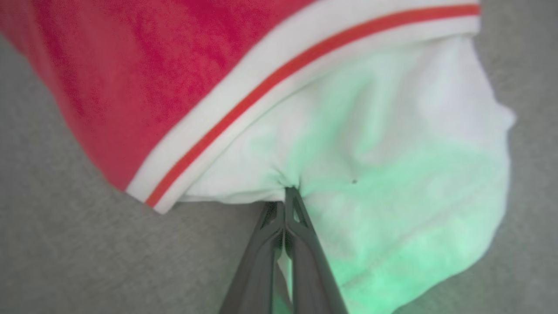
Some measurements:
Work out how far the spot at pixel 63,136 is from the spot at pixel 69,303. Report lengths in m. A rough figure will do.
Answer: 0.07m
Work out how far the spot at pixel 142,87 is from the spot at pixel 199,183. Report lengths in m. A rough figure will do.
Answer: 0.04m
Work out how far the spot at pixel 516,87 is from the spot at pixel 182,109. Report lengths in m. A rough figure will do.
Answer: 0.18m
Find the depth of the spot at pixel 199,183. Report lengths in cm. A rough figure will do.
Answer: 9cm
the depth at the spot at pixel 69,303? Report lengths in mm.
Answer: 88mm
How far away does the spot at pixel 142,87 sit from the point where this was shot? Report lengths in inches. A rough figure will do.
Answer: 3in
